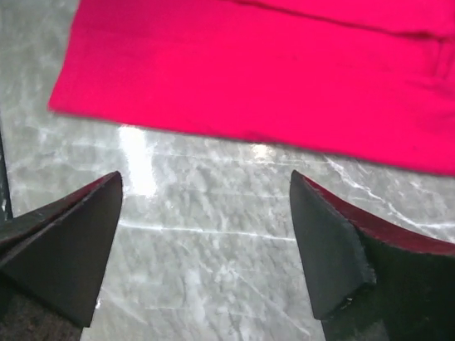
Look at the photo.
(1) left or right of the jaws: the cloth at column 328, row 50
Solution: Right.
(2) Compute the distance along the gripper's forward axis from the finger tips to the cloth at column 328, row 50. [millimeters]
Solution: ~223 millimeters.
